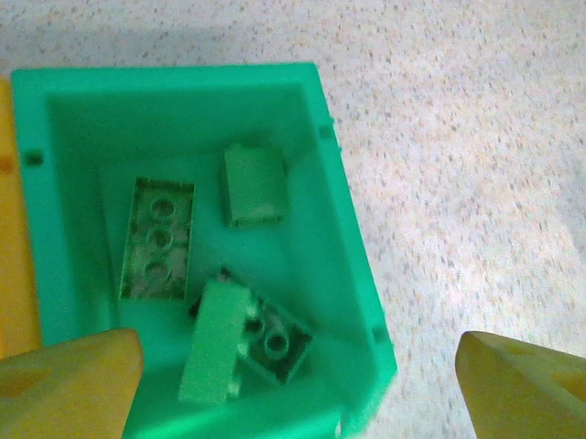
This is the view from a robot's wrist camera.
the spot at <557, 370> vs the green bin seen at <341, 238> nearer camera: The spot at <557, 370>.
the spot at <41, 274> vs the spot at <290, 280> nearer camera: The spot at <41, 274>.
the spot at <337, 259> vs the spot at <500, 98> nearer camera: The spot at <337, 259>.
